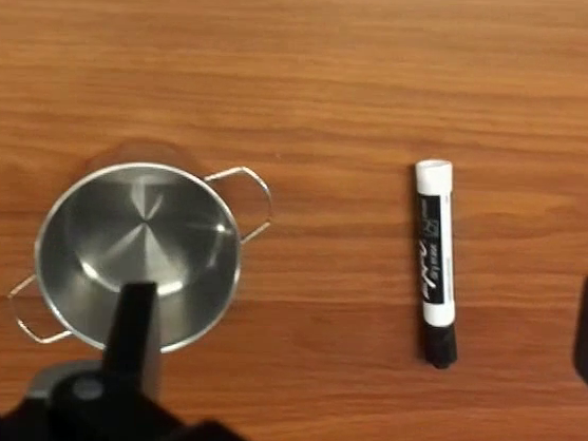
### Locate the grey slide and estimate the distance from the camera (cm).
This photo doesn't show any grey slide.

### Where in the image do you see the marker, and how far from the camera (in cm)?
column 435, row 257, 44.1 centimetres

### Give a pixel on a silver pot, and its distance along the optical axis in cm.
column 133, row 236, 42.7 centimetres

